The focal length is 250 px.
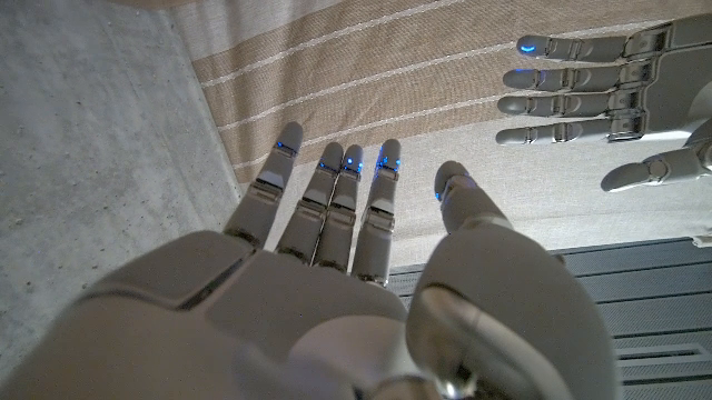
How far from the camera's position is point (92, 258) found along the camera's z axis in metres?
0.43

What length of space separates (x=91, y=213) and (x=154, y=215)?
11.3cm

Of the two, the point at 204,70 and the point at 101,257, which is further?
the point at 204,70

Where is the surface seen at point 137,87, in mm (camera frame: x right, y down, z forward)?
(-491, -248, 544)

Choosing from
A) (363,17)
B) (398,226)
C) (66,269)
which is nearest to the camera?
(66,269)

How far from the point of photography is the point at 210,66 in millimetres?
664

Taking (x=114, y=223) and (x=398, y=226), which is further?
(x=398, y=226)

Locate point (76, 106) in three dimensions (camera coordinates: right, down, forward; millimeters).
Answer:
(-496, -166, 432)

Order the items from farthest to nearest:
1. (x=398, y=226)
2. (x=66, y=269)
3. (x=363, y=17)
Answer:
(x=398, y=226) → (x=363, y=17) → (x=66, y=269)

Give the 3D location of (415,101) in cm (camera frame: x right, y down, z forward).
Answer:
(14.7, -26.4, 65.7)

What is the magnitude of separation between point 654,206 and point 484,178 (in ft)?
1.76

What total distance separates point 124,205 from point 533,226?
3.604 ft

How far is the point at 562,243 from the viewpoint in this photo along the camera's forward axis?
0.84 m

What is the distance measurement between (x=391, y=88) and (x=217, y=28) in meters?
0.46

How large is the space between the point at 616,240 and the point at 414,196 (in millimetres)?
699

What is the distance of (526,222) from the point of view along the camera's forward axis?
2.687ft

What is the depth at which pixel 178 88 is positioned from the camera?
2.141 ft

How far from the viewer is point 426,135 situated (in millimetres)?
698

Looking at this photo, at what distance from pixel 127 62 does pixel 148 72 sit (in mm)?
46

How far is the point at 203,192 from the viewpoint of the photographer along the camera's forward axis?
697 mm

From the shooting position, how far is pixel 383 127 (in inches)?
27.22

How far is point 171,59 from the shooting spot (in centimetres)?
63.9

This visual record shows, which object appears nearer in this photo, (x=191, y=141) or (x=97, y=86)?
(x=97, y=86)
